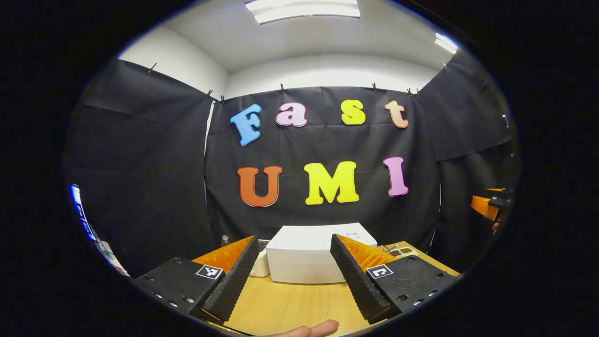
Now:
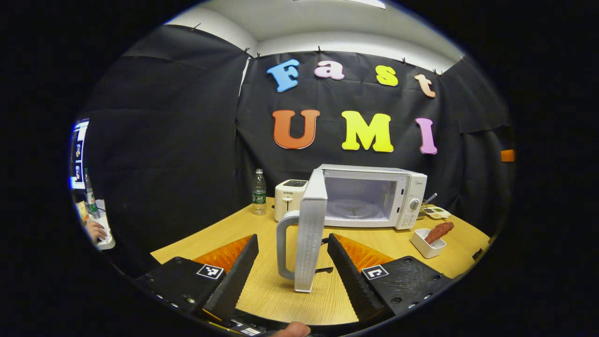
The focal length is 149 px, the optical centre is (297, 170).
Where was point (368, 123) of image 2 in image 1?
[331, 175]
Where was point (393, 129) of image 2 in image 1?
[358, 176]
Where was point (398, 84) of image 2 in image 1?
[366, 120]
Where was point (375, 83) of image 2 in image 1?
[339, 124]
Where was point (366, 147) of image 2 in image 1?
[330, 200]
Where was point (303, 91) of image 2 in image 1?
[265, 143]
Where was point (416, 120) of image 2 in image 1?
[385, 161]
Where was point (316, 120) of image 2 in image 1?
[279, 177]
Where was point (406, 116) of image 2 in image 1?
[374, 158]
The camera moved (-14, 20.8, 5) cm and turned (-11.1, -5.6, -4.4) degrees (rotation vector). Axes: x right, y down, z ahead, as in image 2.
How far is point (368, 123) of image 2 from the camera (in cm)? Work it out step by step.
Match in image 1: (331, 175)
Lens distortion: too large to triangulate
Depth ≈ 83.3 cm
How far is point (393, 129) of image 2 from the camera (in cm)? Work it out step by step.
Match in image 1: (358, 176)
Lens distortion: too large to triangulate
Depth ≈ 79.4 cm
